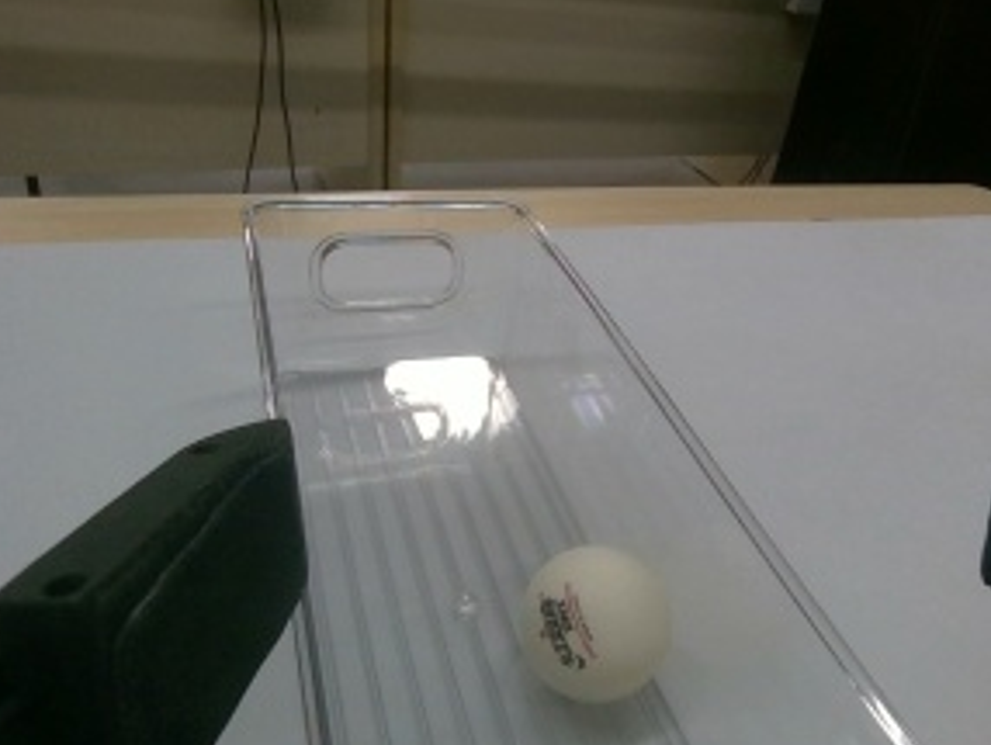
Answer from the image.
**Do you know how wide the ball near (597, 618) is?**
38 millimetres

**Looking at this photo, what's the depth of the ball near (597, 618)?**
189 millimetres

